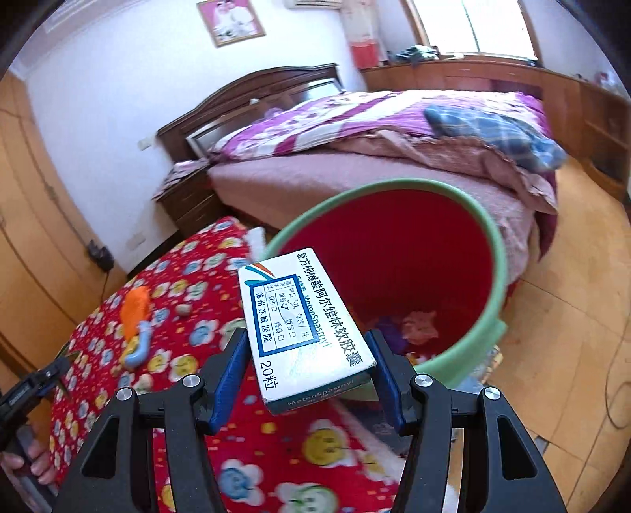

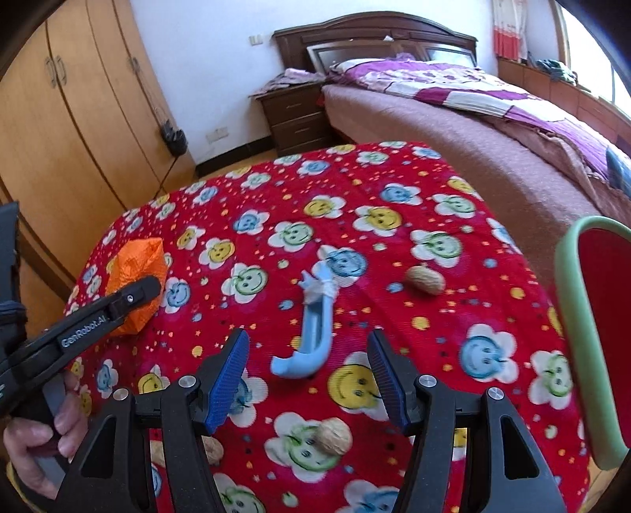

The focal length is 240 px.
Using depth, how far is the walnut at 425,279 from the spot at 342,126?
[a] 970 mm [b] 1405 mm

b

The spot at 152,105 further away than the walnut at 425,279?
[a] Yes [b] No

a

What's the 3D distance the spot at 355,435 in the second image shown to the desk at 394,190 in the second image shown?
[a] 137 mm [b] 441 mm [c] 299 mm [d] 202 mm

d

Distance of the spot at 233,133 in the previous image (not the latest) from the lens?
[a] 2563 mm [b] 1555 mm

b

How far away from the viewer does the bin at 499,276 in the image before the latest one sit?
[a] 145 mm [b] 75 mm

a

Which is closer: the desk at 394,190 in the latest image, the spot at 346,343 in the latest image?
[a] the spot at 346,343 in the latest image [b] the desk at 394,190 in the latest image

a

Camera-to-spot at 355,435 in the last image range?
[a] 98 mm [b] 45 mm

a

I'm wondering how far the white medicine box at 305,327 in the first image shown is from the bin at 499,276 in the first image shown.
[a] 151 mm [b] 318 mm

a

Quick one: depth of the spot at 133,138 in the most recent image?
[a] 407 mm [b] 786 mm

b

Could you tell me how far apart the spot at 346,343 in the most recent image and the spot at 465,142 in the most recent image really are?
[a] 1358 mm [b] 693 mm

b

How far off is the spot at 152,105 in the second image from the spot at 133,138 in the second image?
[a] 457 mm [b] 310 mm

a

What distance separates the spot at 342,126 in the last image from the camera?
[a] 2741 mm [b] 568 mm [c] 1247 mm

c

